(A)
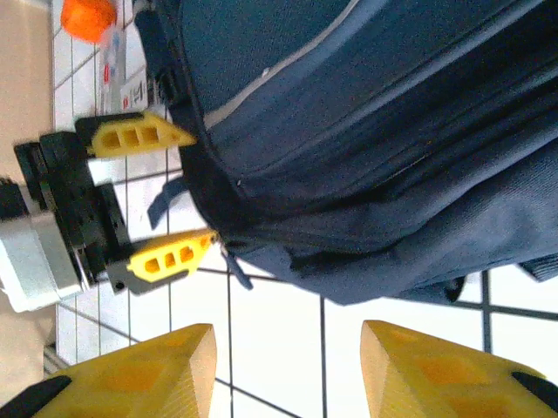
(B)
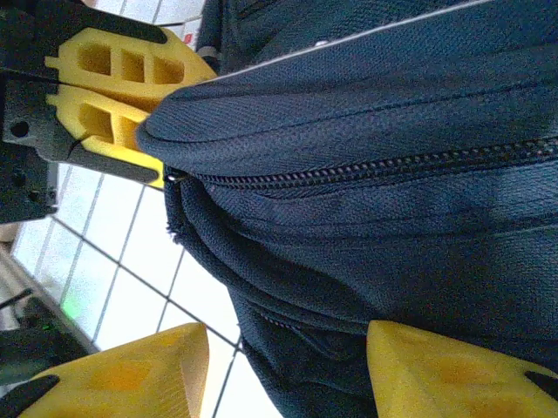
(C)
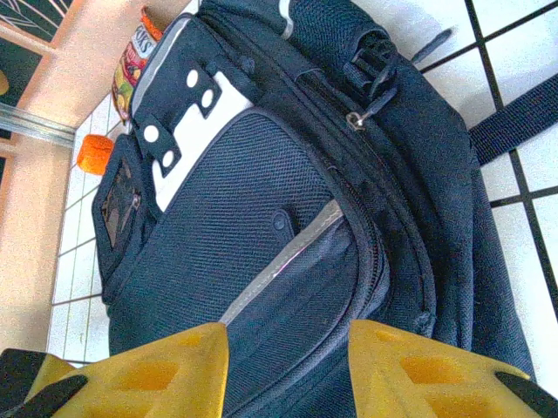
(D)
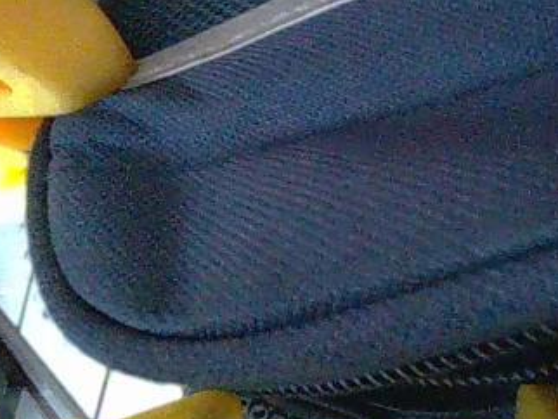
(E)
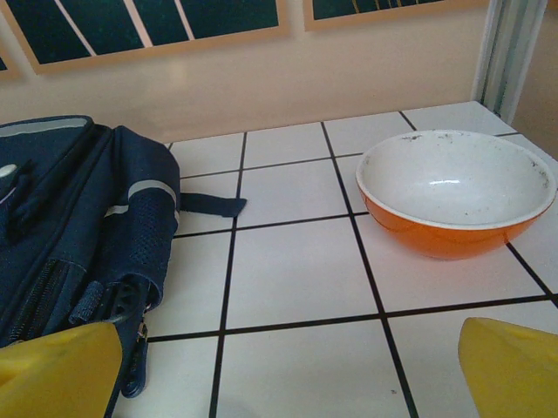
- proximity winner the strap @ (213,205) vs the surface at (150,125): the strap @ (213,205)
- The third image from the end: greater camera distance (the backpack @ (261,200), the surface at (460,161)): the backpack @ (261,200)
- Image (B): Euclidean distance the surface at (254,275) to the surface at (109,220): 38.8 cm
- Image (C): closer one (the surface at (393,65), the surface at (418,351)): the surface at (418,351)
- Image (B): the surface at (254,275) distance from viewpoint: 10.4 cm
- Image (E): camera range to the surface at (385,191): 26.8 cm
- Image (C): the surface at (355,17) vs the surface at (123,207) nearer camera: the surface at (355,17)
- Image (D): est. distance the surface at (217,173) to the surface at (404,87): 2.7 cm
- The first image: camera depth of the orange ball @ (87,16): 43.2 cm
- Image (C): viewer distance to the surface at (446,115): 17.7 cm
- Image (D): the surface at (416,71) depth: 7.8 cm
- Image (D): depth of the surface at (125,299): 8.4 cm
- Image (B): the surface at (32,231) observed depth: 55.5 cm
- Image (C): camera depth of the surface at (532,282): 16.9 cm
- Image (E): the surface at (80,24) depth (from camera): 41.0 cm
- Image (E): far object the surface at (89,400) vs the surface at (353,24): the surface at (353,24)
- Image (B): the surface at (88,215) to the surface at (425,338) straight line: 48.5 cm
